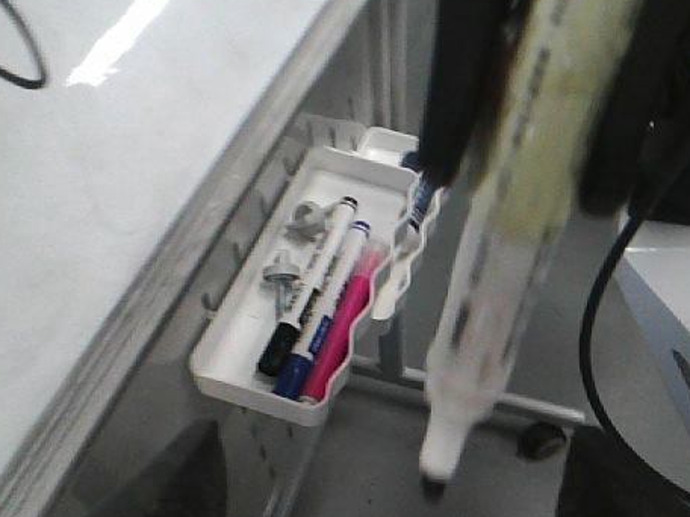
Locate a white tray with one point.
(x=236, y=368)
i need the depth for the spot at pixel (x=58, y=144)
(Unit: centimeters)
It's 28.9 cm away.
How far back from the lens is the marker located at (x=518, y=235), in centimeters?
The camera is 11.5 cm from the marker located at (x=518, y=235).
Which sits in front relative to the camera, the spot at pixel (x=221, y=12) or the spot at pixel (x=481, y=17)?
Going with the spot at pixel (x=481, y=17).
